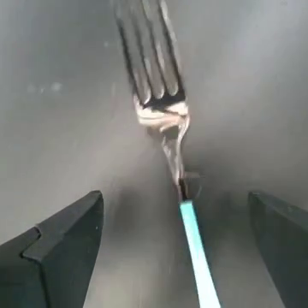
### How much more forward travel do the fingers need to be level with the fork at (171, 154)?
10 millimeters

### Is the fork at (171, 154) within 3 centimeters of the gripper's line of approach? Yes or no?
Yes

